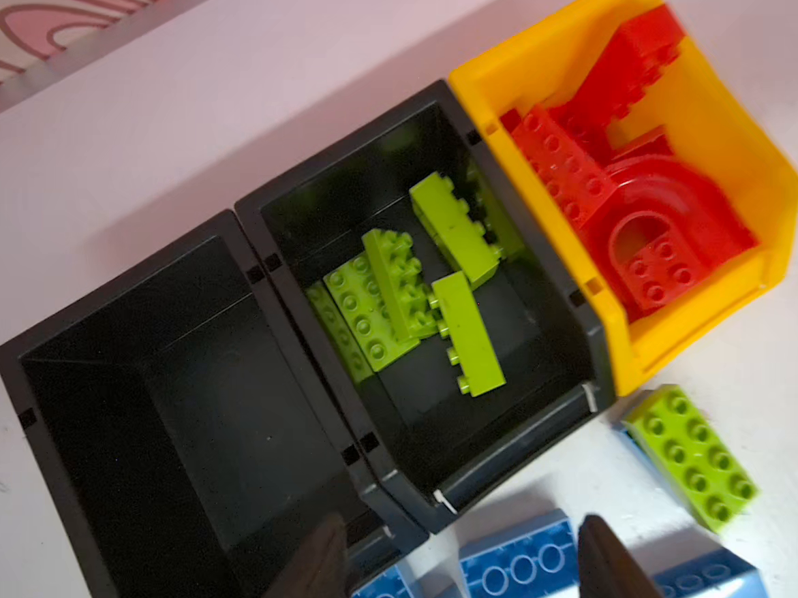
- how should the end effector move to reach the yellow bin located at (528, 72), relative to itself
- right: 40 millimeters, up: 72 millimeters and forward: 209 millimeters
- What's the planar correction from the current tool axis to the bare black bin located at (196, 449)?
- left: 155 millimeters and down: 116 millimeters
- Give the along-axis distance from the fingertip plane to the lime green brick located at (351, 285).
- 189 millimeters
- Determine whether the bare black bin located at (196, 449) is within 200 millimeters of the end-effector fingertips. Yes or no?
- no
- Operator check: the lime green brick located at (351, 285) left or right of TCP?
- left
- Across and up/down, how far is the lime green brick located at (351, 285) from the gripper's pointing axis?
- left: 64 millimeters and down: 38 millimeters
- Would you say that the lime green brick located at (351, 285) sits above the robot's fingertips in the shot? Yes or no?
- yes
